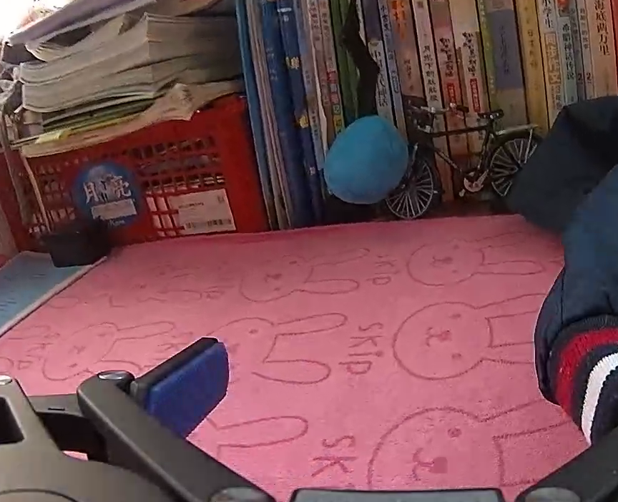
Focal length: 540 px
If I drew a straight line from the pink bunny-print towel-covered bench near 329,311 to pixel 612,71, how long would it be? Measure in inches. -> 12.9
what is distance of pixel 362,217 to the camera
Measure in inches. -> 20.1
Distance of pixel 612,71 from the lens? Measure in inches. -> 15.9
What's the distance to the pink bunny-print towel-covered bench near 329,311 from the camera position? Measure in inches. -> 14.4
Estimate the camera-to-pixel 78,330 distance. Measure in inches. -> 16.3
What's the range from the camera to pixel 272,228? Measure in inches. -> 20.4
